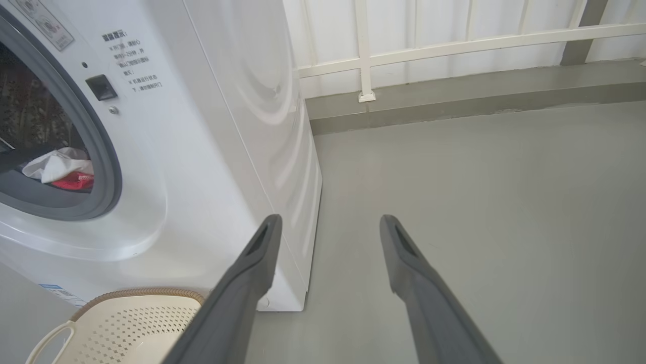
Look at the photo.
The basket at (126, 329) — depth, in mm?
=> 468 millimetres.
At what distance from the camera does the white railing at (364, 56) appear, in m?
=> 0.90 metres.
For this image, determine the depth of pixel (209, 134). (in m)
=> 0.23 metres.
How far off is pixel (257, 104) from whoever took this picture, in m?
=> 0.33 metres.
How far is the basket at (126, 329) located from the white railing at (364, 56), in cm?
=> 101 centimetres.
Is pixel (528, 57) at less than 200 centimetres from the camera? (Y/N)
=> Y.
